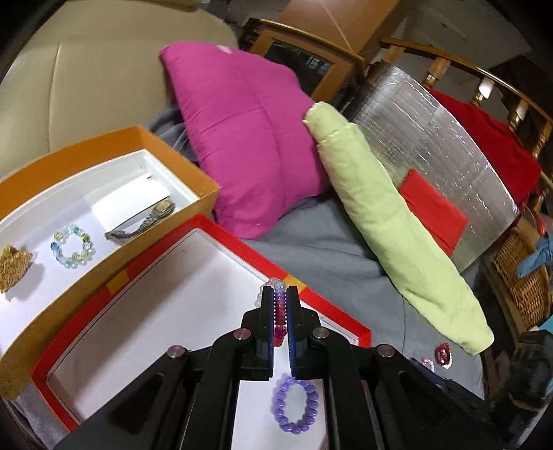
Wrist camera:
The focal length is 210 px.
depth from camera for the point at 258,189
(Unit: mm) 287 millimetres
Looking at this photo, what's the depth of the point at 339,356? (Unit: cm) 6.4 centimetres
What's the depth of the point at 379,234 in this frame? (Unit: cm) 36.5 centimetres
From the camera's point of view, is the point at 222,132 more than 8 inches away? Yes
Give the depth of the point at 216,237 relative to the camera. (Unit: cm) 24.5 centimetres
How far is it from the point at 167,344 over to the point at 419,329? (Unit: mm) 461 millimetres
